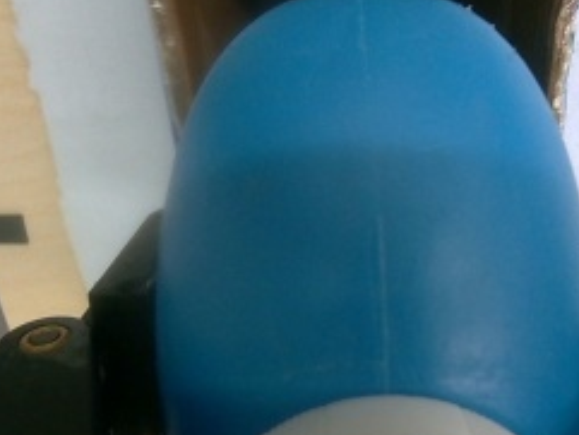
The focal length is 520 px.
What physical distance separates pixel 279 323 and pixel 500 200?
1.22 inches

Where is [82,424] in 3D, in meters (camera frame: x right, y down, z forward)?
(-0.023, 0.023, 0.058)

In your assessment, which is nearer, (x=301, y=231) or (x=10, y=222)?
(x=301, y=231)

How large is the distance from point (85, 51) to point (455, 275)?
293mm

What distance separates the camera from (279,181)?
0.214 feet

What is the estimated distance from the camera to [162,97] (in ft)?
1.00

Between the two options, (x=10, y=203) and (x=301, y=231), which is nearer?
(x=301, y=231)

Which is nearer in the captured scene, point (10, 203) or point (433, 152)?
point (433, 152)

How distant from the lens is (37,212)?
1.151 feet

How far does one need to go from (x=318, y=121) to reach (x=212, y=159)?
1.6 centimetres

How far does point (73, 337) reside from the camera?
74 millimetres

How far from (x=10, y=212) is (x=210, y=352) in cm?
34.1

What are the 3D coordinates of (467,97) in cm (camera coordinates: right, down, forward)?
(2.4, -1.6, 6.9)

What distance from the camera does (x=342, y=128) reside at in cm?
6.6

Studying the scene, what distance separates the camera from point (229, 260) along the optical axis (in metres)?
0.07

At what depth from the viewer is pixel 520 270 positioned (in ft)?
0.20

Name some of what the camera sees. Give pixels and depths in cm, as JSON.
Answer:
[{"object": "blue bottle", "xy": [373, 231], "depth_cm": 6.2}]

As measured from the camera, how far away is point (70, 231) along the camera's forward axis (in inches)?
13.59
